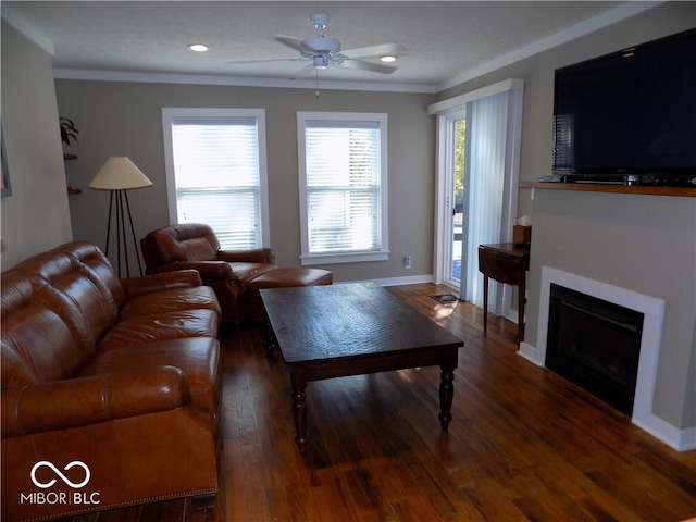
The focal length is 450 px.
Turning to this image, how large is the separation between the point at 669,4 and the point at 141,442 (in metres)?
3.55

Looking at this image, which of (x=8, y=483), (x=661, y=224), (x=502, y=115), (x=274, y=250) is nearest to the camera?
(x=8, y=483)

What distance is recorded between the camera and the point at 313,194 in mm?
5227

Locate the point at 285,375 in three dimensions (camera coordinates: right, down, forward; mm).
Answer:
(-435, 798, 3137)

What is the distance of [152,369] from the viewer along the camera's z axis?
5.68 feet

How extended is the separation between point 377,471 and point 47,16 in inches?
132

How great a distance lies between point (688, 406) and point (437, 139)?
3.91 m

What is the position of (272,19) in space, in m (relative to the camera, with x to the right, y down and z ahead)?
(-0.50, -1.59, 2.96)

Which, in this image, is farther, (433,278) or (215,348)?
(433,278)

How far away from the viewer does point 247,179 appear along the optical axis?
4.99m

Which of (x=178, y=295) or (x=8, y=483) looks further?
(x=178, y=295)

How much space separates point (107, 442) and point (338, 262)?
3.88 meters

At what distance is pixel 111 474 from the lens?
1700mm

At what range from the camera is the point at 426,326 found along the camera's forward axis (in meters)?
2.51

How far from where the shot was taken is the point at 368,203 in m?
5.47

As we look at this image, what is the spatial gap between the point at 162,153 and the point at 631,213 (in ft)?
13.8

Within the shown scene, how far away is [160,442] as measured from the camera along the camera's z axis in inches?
67.6

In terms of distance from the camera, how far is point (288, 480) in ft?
6.70

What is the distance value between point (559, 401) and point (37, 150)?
3779 millimetres

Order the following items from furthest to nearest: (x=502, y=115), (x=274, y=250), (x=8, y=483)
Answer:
(x=274, y=250) > (x=502, y=115) > (x=8, y=483)

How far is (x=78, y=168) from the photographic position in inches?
178

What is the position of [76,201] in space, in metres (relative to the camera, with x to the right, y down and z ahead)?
(-2.73, -0.60, 4.53)

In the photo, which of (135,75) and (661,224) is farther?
(135,75)
